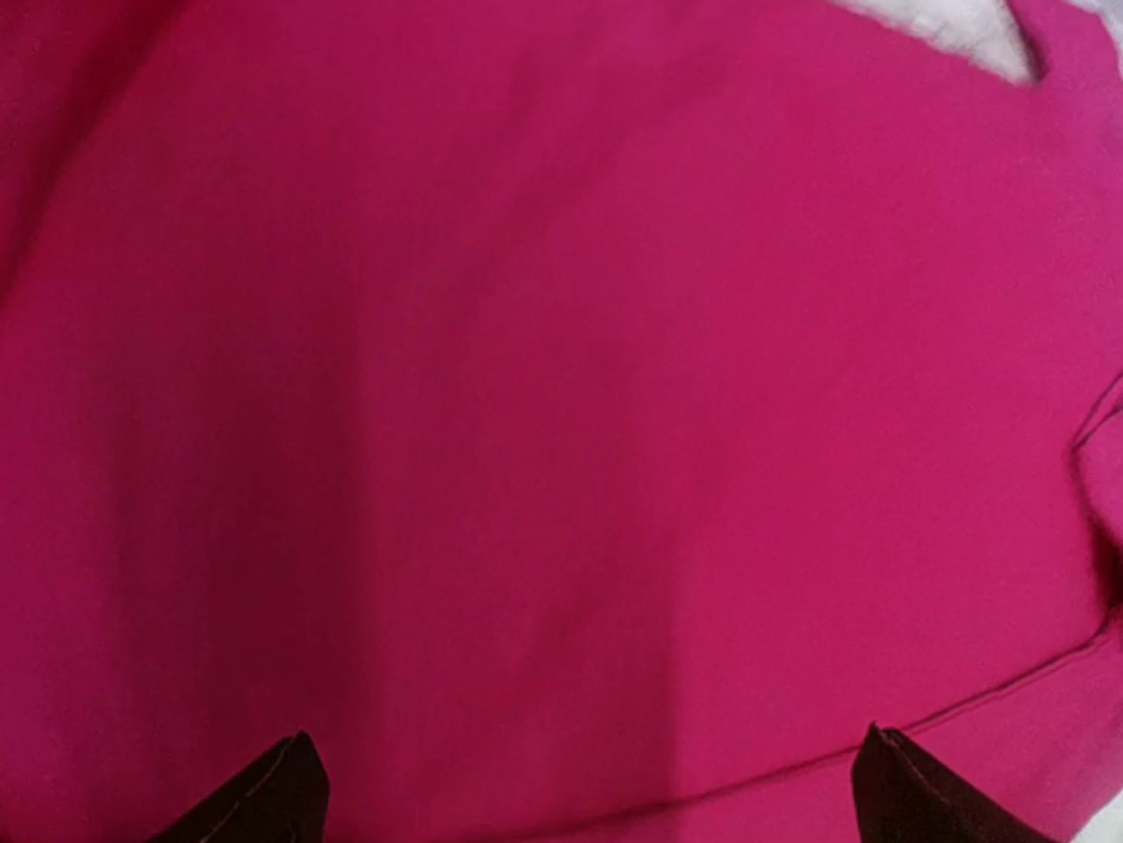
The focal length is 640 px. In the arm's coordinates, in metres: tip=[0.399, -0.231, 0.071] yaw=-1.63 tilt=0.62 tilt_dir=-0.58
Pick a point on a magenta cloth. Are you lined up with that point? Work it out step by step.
Magenta cloth: at (548, 393)
Going straight down, the gripper lands at: (511, 689)
Gap right in the picture ≈ 0.011 m
Gap up in the picture ≈ 0.073 m
Picture right, in the arm's axes = (cos(yaw), sin(yaw)) = (cos(-1.63), sin(-1.63)) = (-0.059, -0.998)
Picture up, in the arm's axes = (-sin(yaw), cos(yaw)) = (0.998, -0.059)
Move = gap right * picture right + gap up * picture up = 0.011 * (-0.059, -0.998) + 0.073 * (0.998, -0.059) = (0.072, -0.015) m
Goal = tip + move = (0.399, -0.231) + (0.072, -0.015) = (0.471, -0.246) m
Distance to move = sqrt(0.072^2 + (-0.015)^2) = 0.074 m
Lined up (within 0.02 m)? 0.074 >= 0.02, so no
